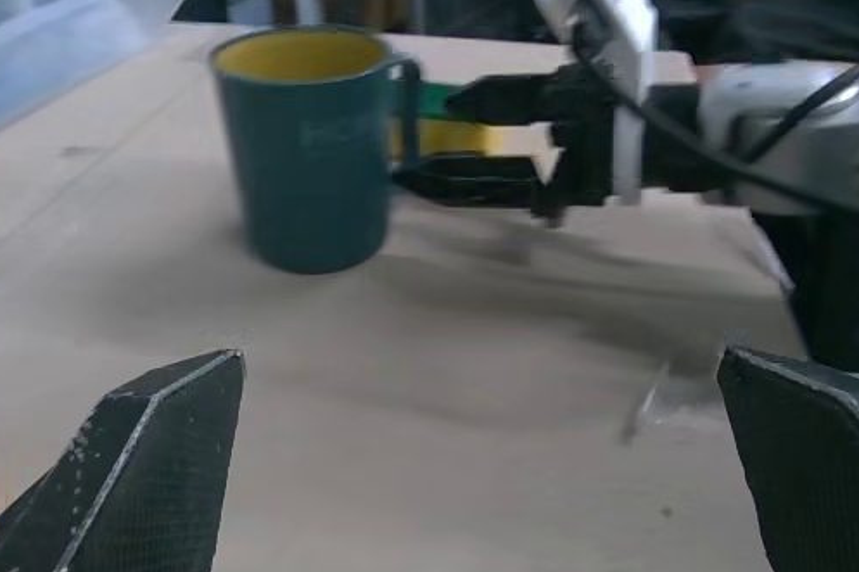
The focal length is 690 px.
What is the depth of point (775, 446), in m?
0.084
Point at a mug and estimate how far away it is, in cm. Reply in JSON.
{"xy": [308, 147], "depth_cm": 29.3}
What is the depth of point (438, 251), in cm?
35.0
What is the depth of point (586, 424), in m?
0.258
